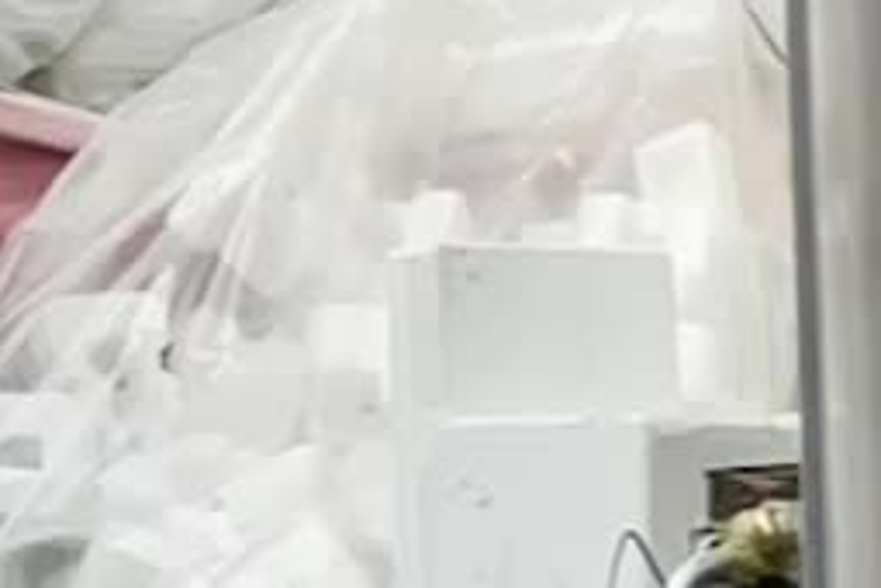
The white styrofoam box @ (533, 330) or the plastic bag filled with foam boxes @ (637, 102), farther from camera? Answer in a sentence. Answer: Comparing the white styrofoam box @ (533, 330) with the plastic bag filled with foam boxes @ (637, 102), the object at greater depth is the plastic bag filled with foam boxes.
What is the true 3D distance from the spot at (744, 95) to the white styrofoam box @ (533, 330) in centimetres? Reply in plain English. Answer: Straight-line distance, the spot at (744, 95) to the white styrofoam box @ (533, 330): 83 cm.
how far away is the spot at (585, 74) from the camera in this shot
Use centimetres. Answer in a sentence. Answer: In this image, the depth of the spot at (585, 74) is roughly 463 cm.
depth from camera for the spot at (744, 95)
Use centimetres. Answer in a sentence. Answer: Relative to the camera, the spot at (744, 95) sits at a depth of 453 cm.
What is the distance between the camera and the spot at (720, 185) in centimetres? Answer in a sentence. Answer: In camera coordinates, the spot at (720, 185) has a depth of 433 cm.
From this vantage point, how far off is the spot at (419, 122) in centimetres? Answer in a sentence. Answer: The camera is separated from the spot at (419, 122) by 464 cm.
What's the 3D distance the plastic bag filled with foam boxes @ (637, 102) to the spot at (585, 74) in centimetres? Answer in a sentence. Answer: Going straight from the plastic bag filled with foam boxes @ (637, 102) to the spot at (585, 74) covers 8 cm.
